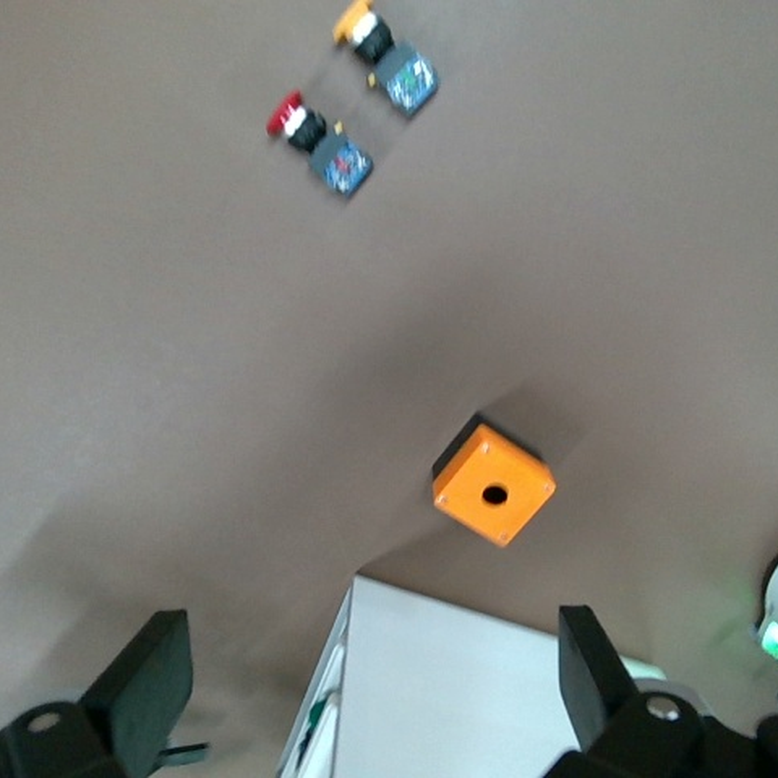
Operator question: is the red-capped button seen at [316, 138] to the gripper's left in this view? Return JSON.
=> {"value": true}
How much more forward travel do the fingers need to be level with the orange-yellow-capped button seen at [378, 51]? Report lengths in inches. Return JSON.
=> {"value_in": 12.2}
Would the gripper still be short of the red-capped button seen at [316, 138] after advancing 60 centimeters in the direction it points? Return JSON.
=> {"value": false}
